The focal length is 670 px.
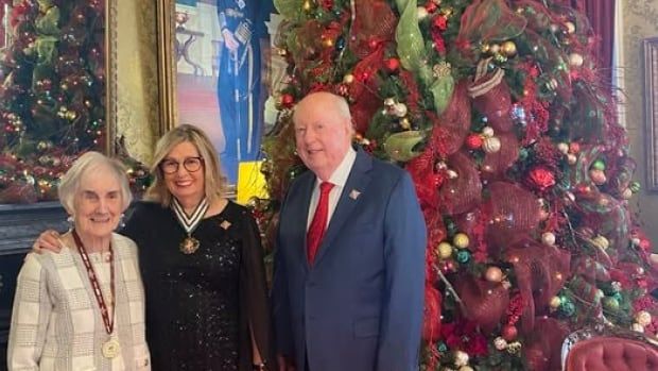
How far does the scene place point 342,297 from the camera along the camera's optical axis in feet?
6.71

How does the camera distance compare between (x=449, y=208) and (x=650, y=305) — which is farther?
(x=650, y=305)

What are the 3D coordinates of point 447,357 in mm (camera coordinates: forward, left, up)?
(2568, -456, -663)

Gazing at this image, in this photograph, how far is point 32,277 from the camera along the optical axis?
5.99 feet

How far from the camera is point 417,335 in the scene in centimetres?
207

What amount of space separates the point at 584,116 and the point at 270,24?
2.19m

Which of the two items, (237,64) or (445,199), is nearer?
(445,199)

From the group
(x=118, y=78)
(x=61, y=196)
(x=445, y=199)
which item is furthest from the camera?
(x=118, y=78)

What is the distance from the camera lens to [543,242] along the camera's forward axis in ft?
8.66

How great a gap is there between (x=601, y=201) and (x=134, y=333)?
1966mm

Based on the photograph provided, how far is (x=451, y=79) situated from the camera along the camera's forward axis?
2484mm

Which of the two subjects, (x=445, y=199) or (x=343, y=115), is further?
(x=445, y=199)

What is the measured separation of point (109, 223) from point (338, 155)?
72cm

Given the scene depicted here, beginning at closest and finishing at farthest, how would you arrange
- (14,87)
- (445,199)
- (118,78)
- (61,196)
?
(61,196)
(445,199)
(14,87)
(118,78)

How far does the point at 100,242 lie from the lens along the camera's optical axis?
198 cm

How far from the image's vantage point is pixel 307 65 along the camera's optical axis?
2.78 m

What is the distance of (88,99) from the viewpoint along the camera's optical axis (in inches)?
129

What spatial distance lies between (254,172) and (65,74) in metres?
1.33

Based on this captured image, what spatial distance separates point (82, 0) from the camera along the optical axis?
3.23 metres

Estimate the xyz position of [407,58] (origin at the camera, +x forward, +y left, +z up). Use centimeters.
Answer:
(249, -29, 47)

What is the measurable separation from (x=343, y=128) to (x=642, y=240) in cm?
184

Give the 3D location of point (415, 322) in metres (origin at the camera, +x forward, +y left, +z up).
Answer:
(2.04, -0.27, -0.42)

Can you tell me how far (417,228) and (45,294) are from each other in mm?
1088
